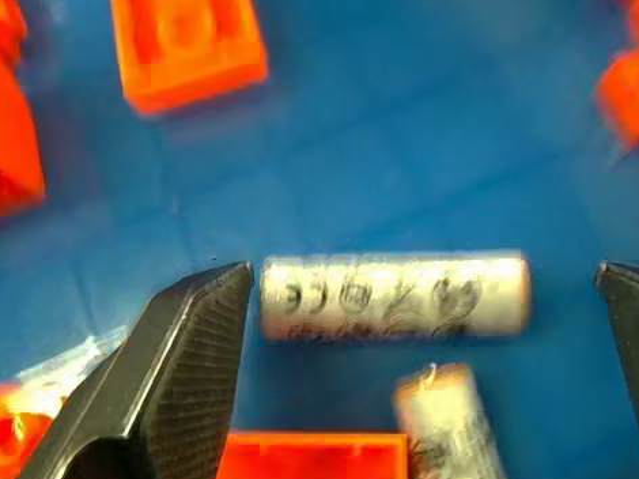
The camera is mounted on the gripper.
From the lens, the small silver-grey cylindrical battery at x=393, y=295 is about 10 cm away.
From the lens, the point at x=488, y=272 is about 10 cm away.
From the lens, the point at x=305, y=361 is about 11 cm away.
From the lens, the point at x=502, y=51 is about 13 cm away.
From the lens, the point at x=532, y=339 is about 10 cm away.
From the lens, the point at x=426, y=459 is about 9 cm away.
